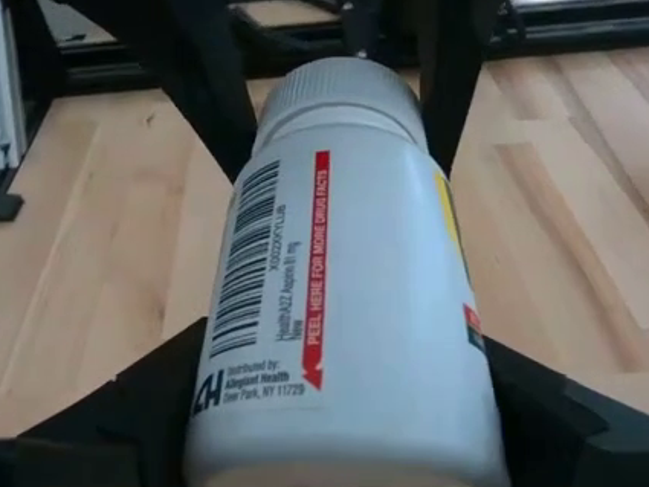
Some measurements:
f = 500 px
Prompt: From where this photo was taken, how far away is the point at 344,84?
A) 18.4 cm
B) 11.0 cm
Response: B

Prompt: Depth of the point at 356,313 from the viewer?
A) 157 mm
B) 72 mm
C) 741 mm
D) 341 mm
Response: B

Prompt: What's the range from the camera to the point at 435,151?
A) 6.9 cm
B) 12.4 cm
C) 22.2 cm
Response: B

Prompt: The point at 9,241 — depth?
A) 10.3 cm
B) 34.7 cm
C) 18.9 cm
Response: B

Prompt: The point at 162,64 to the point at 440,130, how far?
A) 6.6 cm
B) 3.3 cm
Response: A

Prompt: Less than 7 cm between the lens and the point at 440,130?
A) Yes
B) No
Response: B

